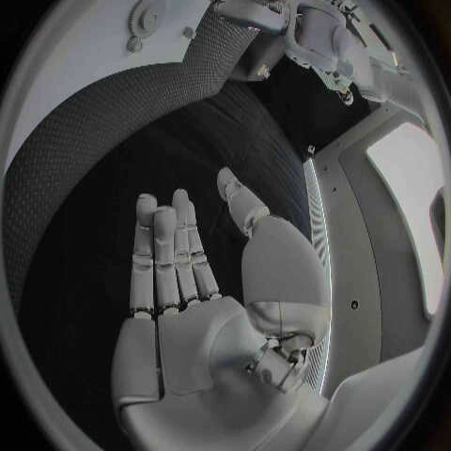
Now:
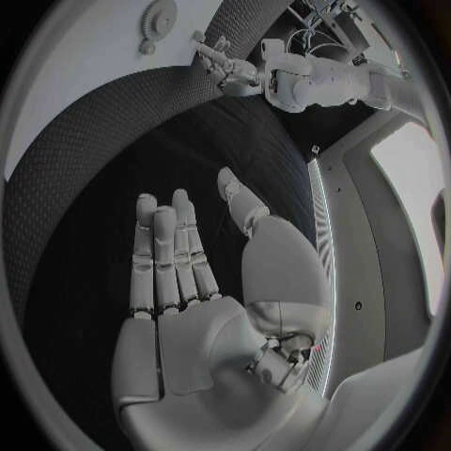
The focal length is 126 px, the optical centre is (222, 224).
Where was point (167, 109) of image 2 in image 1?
[159, 107]
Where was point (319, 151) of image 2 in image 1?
[315, 151]
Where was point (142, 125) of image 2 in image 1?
[132, 124]
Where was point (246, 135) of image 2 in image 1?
[241, 134]
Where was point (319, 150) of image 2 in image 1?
[315, 150]
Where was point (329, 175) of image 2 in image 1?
[324, 175]
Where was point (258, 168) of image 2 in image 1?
[253, 167]
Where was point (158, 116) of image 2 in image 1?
[149, 115]
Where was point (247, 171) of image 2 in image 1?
[242, 170]
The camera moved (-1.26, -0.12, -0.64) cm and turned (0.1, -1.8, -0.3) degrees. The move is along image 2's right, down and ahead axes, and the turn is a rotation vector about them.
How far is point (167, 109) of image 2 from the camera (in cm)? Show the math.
Same point in image 1: (159, 107)
Lens distortion: too large to triangulate
Depth ≈ 28.3 cm
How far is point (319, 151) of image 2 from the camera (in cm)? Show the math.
Same point in image 1: (315, 151)
Lens distortion: too large to triangulate
Depth ≈ 214.0 cm
